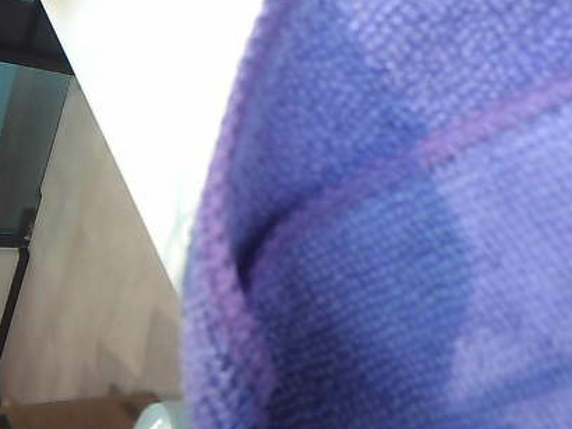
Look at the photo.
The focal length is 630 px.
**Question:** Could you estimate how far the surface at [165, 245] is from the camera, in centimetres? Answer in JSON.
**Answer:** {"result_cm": 39.5}

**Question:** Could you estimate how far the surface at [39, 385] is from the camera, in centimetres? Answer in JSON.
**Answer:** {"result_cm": 312.8}

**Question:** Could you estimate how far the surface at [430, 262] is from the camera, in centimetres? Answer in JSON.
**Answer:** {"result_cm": 11.6}

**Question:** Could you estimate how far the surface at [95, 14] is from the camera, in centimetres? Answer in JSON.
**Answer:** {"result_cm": 54.5}

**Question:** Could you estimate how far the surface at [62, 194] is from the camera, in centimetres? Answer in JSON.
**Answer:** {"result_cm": 304.6}

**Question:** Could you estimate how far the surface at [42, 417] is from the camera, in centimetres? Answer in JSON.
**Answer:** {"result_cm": 183.1}

